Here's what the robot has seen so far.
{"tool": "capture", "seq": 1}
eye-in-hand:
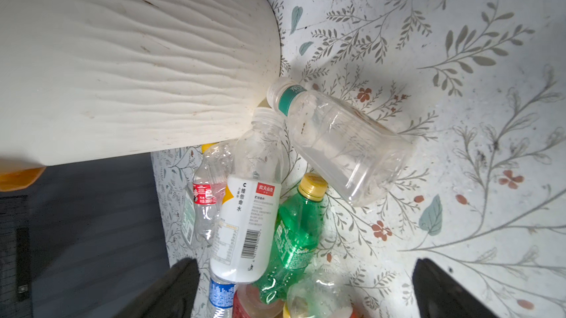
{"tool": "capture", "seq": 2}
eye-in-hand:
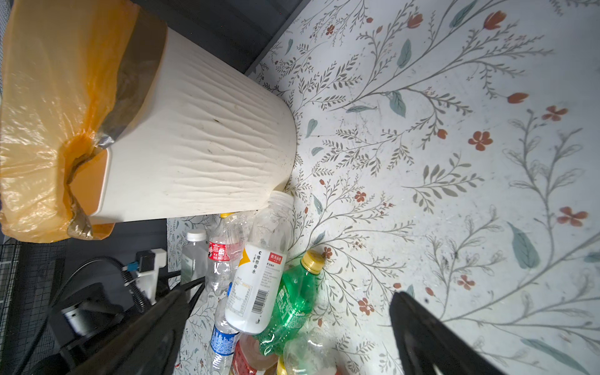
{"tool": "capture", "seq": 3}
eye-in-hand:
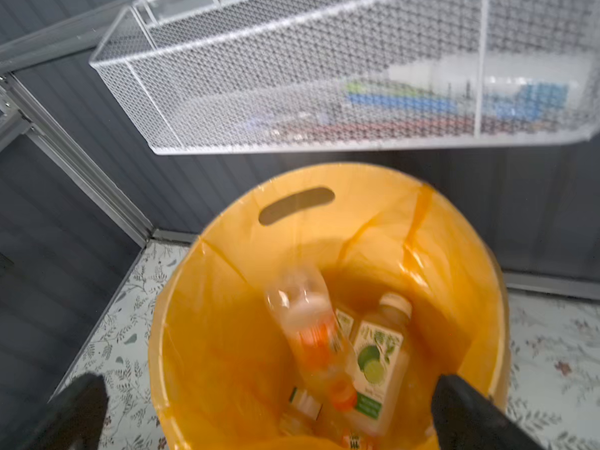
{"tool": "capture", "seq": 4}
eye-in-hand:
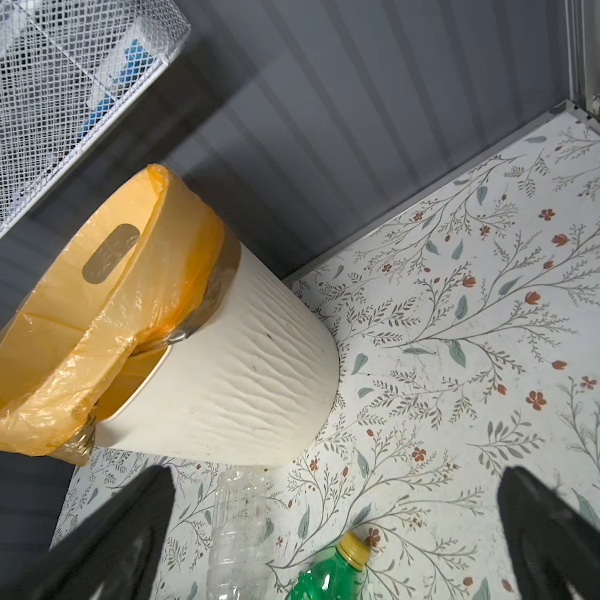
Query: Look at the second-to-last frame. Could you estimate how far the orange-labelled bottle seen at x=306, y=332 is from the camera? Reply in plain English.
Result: The orange-labelled bottle seen at x=306, y=332 is at a depth of 318mm.
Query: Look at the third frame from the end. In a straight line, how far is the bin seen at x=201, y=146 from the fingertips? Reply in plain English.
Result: Distance from the claw tips to the bin seen at x=201, y=146 is estimated at 192mm.
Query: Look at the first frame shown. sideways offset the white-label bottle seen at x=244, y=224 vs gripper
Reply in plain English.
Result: Centering the tool tip on the white-label bottle seen at x=244, y=224 calls for a sideways translation of 64mm left.
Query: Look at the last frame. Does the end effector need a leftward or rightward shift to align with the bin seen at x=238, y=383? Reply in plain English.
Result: To grasp the bin seen at x=238, y=383, the jaws have to slide left.
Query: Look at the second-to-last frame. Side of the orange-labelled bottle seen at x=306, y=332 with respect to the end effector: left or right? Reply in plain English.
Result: To bring the tool in line with the orange-labelled bottle seen at x=306, y=332, nudge it right.
